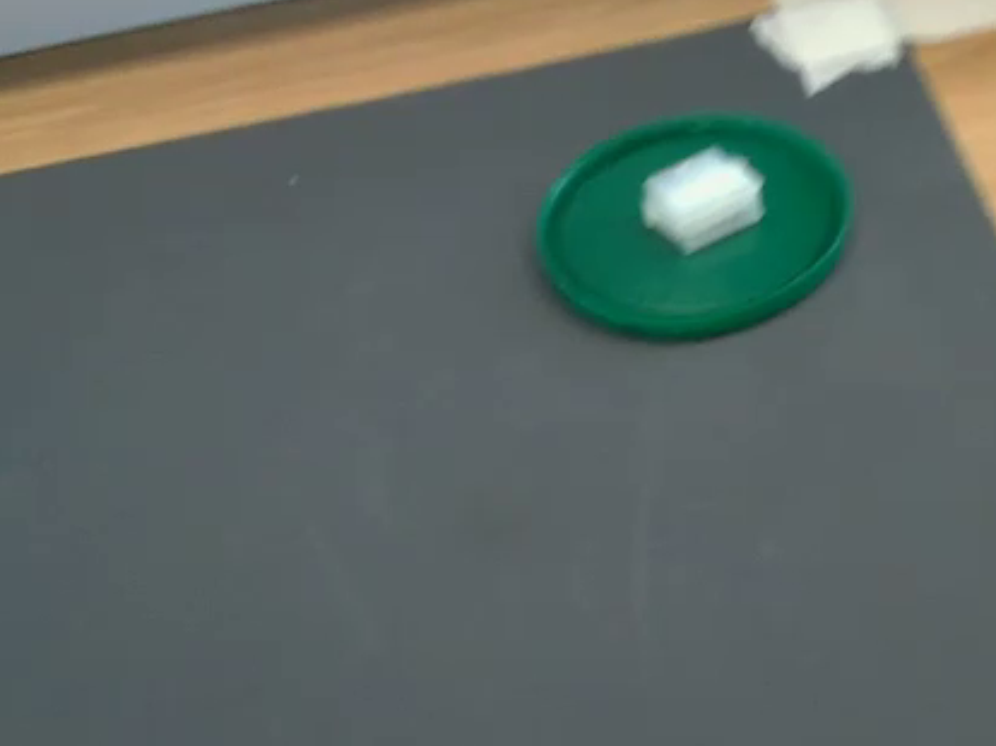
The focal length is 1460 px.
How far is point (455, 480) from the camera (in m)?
0.37
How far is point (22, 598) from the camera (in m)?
0.36
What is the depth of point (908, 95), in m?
0.44
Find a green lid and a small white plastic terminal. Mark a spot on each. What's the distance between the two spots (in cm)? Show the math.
Green lid: at (614, 268), depth ≈ 40.8 cm
Small white plastic terminal: at (701, 198), depth ≈ 41.1 cm
Offset across the image ≈ 3.2 cm
Depth offset = 41.1 - 40.8 = 0.3 cm
Total distance = √(offset across the image² + depth offset²) = √(3.2² + 0.3²) = 3.2 cm
